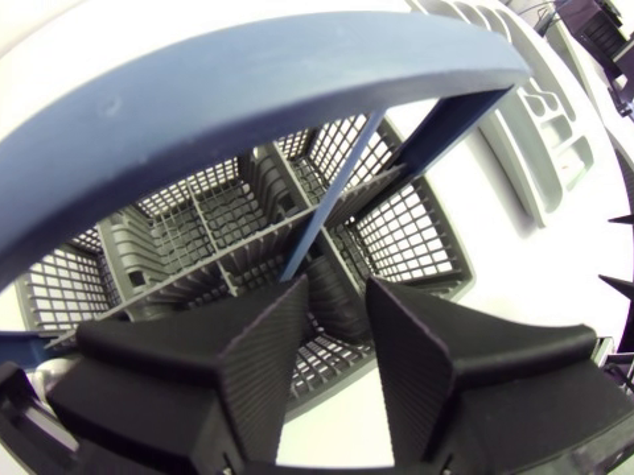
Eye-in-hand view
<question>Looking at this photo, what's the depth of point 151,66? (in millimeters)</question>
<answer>I'd say 26 millimeters.</answer>
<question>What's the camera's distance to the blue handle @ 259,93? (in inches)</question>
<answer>1.2 inches from the camera.</answer>
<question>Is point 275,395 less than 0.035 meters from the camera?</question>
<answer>no</answer>
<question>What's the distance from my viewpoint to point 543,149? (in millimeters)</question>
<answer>Maybe 302 millimeters.</answer>
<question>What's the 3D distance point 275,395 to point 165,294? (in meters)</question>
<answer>Approximately 0.085 meters.</answer>
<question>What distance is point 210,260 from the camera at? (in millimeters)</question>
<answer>It's roughly 118 millimeters from the lens.</answer>
